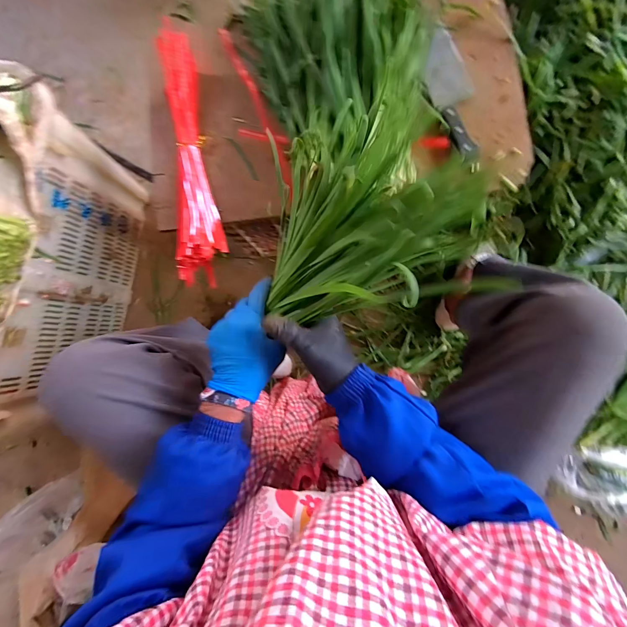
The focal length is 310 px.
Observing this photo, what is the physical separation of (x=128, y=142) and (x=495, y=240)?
1.019 meters

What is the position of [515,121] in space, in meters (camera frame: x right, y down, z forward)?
(0.313, -0.298, 0.484)

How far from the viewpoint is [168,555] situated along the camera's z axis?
0.883 ft

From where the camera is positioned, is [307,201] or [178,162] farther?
[178,162]

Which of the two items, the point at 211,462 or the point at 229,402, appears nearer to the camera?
the point at 211,462

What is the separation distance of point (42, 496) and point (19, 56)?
1.221 metres

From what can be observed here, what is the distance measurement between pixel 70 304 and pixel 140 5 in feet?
2.784

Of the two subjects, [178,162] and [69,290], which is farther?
[69,290]

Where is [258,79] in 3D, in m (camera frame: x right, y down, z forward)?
(-0.090, -0.380, 0.507)

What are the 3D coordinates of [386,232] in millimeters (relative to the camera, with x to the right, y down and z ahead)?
(66, -74, 284)

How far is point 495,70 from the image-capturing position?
1.585 feet

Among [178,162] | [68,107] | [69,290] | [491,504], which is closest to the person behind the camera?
[491,504]

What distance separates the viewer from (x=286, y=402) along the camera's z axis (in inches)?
19.84

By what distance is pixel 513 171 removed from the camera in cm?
47.5

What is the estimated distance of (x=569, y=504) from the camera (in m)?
0.711

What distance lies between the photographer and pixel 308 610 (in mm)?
156

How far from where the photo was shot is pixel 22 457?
2.679 ft

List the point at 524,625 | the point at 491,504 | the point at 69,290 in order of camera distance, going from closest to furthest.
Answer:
the point at 524,625, the point at 491,504, the point at 69,290

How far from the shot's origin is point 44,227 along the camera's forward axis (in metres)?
0.534

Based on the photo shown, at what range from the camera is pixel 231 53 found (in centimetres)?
52.4

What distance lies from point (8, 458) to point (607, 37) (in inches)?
61.42

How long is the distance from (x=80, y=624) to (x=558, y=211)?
911mm

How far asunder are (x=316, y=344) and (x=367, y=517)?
154 millimetres
